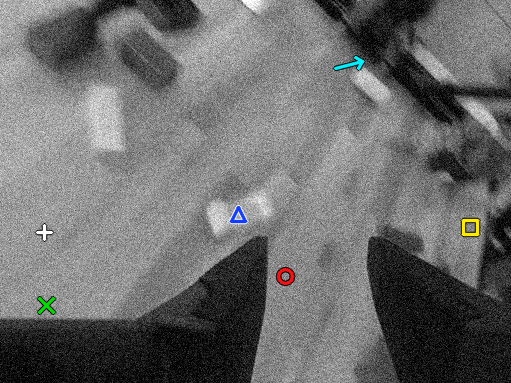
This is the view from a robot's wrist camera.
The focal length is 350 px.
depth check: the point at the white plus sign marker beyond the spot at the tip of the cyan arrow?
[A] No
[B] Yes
[A]
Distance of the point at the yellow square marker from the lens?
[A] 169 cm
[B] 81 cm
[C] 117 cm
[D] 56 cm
[D]
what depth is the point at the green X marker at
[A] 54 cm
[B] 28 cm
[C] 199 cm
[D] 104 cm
[B]
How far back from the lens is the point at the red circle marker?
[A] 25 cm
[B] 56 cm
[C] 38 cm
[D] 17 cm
[C]
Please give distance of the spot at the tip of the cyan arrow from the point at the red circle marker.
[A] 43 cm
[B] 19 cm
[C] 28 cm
[A]
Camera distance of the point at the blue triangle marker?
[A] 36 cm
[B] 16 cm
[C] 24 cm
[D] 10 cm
[A]
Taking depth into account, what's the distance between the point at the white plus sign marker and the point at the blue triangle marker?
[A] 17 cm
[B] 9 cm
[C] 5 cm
[A]
